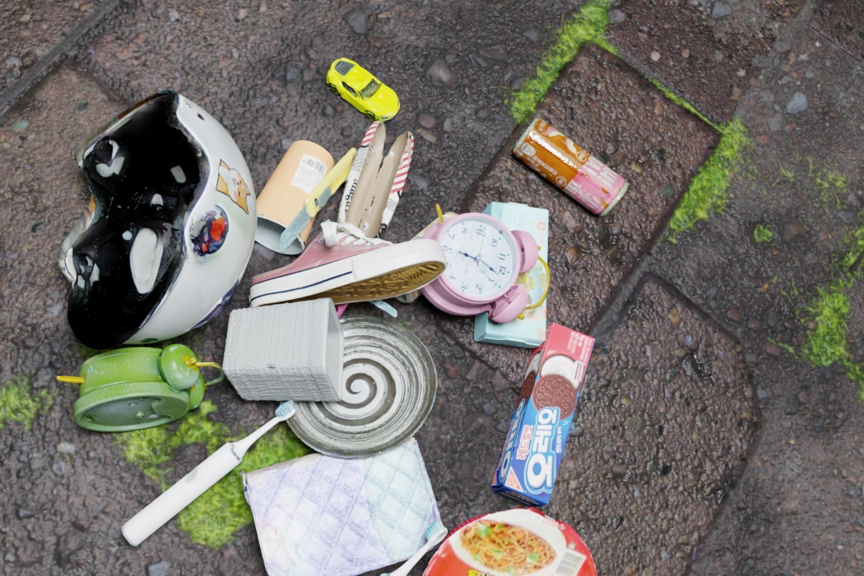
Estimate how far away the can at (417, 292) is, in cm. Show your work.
Opposite edges: (446, 211), (403, 303)
True span ≈ 12.2 cm
Span in the image = √((446 - 403)² + (303 - 211)²) = 102 px
Focal length ≈ 730 px
Distance = focal length · true span / span in the image = 730 · 12.2 / 102 = 87.3 cm
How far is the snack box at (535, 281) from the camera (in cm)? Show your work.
Opposite edges: (519, 203), (507, 346)
True span ≈ 17.6 cm
Span in the image = √((519 - 507)² + (346 - 203)²) = 144 px
Distance = focal length · true span / span in the image = 730 · 17.6 / 144 = 89.2 cm
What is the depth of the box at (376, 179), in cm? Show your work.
Opposite edges: (407, 130), (371, 235)
True span ≈ 13.5 cm
Span in the image = √((407 - 371)² + (235 - 130)²) = 111 px
Distance = focal length · true span / span in the image = 730 · 13.5 / 111 = 88.8 cm
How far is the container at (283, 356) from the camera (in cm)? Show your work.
Opposite edges: (224, 349), (343, 349)
True span ≈ 13.0 cm
Span in the image = 343 - 224 = 119 px
Distance = focal length · true span / span in the image = 730 · 13.0 / 119 = 79.7 cm
